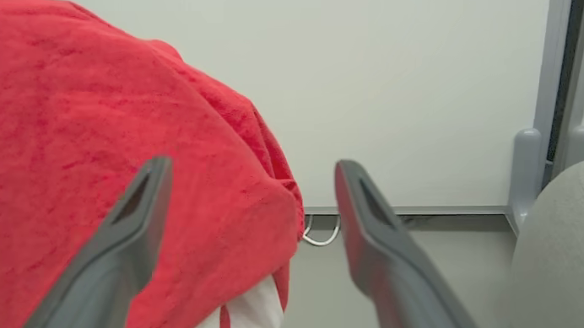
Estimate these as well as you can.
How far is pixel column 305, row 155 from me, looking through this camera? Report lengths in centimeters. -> 82.8 centimeters
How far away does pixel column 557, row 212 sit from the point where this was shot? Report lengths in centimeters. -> 45.4 centimeters
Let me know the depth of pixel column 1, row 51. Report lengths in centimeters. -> 11.5 centimeters
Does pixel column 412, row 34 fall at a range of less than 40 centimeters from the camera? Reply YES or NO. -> NO
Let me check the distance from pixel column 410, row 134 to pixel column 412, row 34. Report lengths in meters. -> 0.185 meters
